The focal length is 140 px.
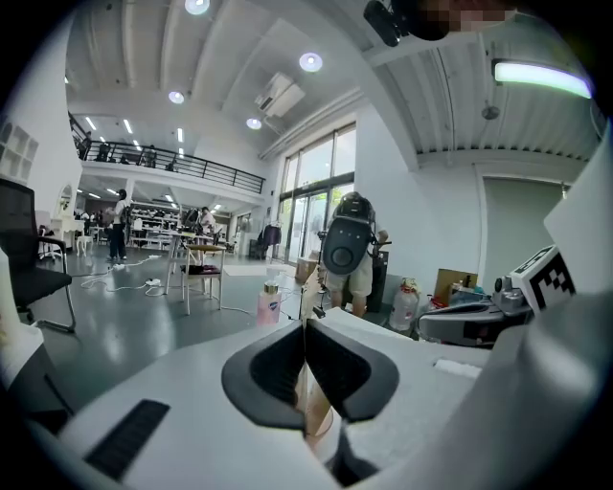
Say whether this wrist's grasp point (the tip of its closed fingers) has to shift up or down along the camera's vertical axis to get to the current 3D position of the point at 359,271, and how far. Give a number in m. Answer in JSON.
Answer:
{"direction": "down", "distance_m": 0.156}

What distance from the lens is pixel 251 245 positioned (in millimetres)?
5219

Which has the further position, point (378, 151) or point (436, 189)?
point (378, 151)

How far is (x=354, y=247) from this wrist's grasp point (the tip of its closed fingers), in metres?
0.98

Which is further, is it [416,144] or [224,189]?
[224,189]

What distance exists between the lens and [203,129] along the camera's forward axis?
3.61m

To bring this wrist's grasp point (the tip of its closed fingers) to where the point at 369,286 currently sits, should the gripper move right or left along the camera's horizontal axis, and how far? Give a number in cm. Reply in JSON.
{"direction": "right", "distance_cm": 55.0}

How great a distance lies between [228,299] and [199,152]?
5.21 metres

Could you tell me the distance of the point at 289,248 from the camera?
4605 mm

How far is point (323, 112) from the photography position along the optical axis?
9.823 feet

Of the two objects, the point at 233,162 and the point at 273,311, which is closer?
the point at 273,311

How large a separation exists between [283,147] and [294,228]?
9.727 feet

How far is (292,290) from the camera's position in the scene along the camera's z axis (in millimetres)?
2323

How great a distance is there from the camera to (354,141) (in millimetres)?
3011

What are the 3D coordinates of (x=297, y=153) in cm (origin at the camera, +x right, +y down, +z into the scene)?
(-29.8, -325.6, 454.7)

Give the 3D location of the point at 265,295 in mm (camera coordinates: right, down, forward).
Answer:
(-106, 129, 365)

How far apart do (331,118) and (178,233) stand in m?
4.30

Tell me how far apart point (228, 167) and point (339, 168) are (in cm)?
391.9

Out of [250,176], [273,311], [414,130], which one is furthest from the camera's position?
[250,176]

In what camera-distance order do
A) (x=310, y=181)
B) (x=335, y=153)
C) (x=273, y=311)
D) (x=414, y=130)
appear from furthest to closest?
(x=310, y=181) > (x=335, y=153) > (x=414, y=130) > (x=273, y=311)

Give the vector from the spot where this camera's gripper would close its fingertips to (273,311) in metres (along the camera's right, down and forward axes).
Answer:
(-0.095, 0.122, 0.257)

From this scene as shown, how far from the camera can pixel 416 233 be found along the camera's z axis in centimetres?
194.7

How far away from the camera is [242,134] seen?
4439 millimetres

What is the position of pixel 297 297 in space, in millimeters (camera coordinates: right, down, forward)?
(-128, 760, 2105)

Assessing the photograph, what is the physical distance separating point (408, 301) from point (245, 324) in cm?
179.8

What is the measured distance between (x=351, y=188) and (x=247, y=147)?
4.42 meters

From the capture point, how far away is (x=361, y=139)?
256.0cm
